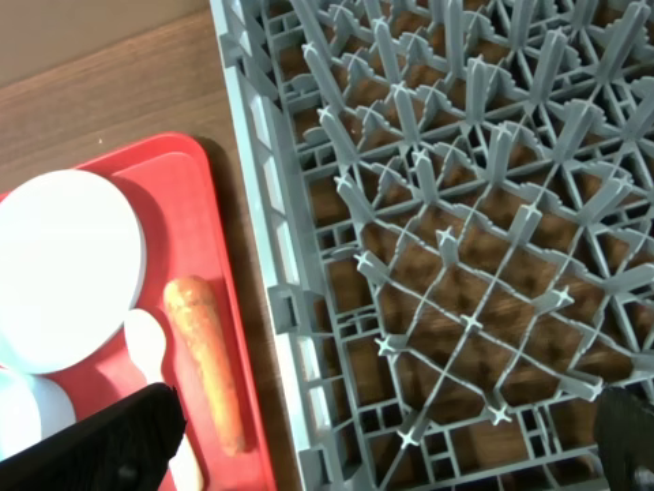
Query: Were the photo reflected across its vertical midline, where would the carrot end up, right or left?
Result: right
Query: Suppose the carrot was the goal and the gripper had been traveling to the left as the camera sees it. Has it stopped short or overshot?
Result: stopped short
